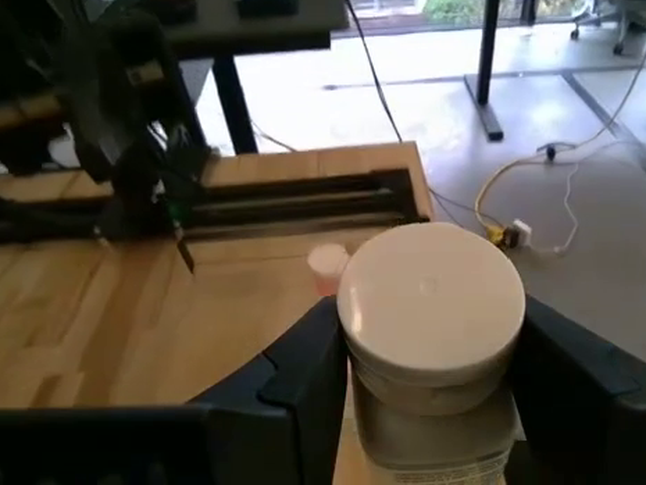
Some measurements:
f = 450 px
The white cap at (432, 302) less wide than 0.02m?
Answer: no
